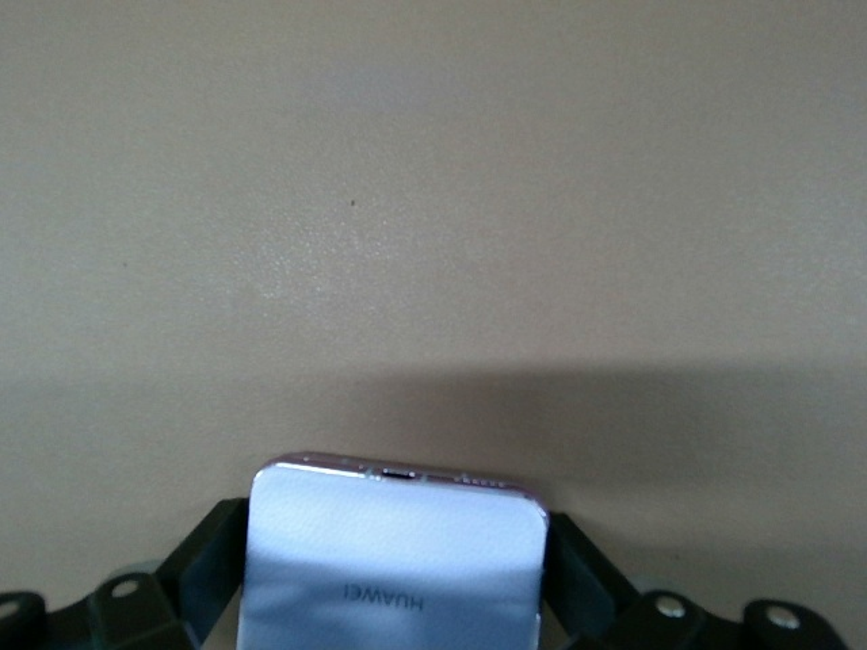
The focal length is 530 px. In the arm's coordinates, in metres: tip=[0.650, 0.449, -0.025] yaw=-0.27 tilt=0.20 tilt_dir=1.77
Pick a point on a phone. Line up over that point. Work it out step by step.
Phone: pixel (396, 569)
Going straight down, the gripper lands at: (402, 517)
Gap right in the picture ≈ 0.004 m
Gap up in the picture ≈ -0.001 m
Picture right, in the arm's axes = (cos(yaw), sin(yaw)) = (cos(-0.27), sin(-0.27)) = (0.964, -0.267)
Picture up, in the arm's axes = (-sin(yaw), cos(yaw)) = (0.267, 0.964)
Move = gap right × picture right + gap up × picture up = 0.004 × (0.964, -0.267) + (-0.001) × (0.267, 0.964) = (0.004, -0.002) m
Target = tip + move = (0.650, 0.449) + (0.004, -0.002) = (0.654, 0.447) m
Length of the move = √(0.004² + (-0.002)²) = 0.004 m
Lined up to begin with (within 0.02 m)? 0.004 < 0.02, so yes
